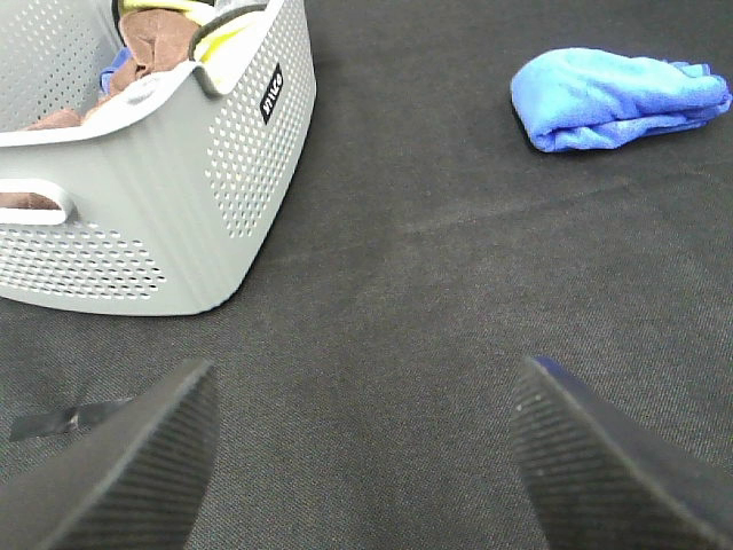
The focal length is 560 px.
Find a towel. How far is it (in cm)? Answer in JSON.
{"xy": [578, 97], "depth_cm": 49.2}
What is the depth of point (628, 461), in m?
0.079
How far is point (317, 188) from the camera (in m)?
0.533
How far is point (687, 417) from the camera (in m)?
0.359
